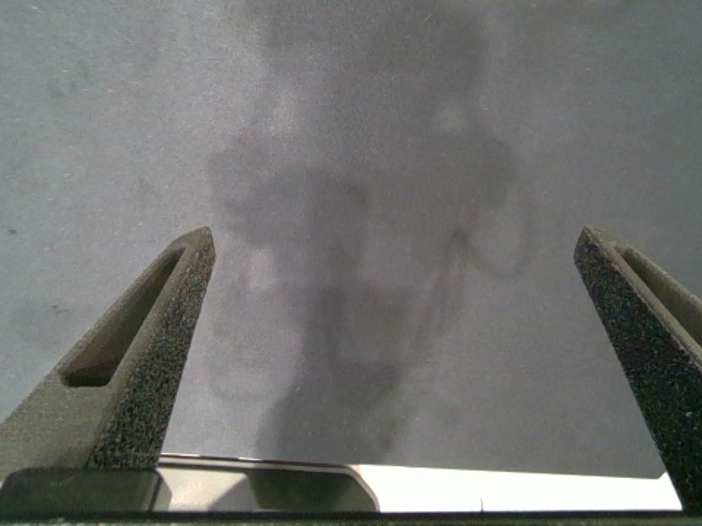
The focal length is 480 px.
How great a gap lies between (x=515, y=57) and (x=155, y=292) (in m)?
0.164

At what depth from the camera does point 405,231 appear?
22.9cm

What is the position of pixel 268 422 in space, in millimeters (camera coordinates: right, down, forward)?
(-52, 100, 297)

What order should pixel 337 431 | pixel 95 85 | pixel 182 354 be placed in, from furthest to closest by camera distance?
1. pixel 337 431
2. pixel 95 85
3. pixel 182 354

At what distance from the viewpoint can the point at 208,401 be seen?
28.4cm

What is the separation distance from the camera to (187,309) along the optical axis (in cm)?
10.7

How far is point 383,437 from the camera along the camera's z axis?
31.2 centimetres

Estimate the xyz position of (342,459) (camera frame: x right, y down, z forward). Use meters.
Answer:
(-0.005, 0.134, 0.322)

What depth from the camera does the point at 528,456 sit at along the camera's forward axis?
1.094ft

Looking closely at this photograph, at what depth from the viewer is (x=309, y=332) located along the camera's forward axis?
0.853ft

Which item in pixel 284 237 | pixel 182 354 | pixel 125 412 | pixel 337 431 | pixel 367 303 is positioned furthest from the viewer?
pixel 337 431

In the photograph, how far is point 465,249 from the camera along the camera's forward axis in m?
0.236

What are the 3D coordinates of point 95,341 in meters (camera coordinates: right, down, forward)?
(-0.045, 0.014, 0.083)

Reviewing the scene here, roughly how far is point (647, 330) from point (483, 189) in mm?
135

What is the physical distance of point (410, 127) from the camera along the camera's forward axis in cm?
20.1

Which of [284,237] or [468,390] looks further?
[468,390]

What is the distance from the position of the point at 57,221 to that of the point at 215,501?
22.6 centimetres

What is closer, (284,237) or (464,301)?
(284,237)

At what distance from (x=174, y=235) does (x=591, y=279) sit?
17.6cm

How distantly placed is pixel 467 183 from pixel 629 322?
0.127 meters

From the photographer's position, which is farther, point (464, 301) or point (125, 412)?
point (464, 301)

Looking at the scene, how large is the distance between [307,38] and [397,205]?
8.1 centimetres

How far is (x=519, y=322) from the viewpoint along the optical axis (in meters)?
0.265
